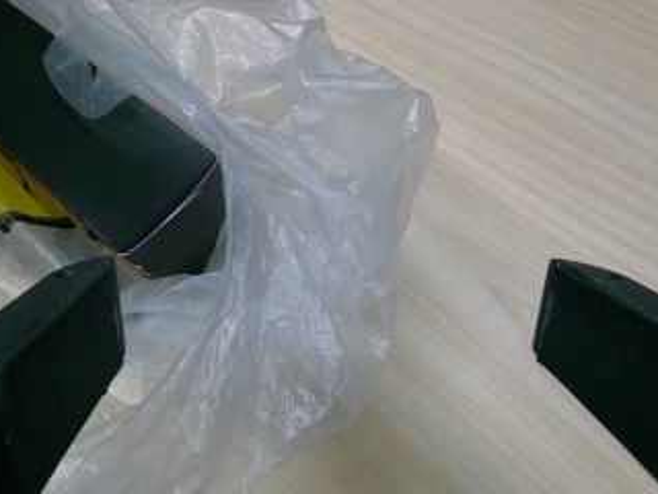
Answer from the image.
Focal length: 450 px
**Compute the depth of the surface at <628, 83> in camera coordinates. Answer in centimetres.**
I'd say 22.9 cm.

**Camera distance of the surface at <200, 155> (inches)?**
About 6.1 in from the camera.

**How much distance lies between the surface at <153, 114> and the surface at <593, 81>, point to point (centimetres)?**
Around 20.8 cm, point to point.

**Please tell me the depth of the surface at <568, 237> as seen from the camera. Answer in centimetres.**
About 20.1 cm.

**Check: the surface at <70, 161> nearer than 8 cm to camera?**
No

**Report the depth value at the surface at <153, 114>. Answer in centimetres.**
It's 16.3 cm away.

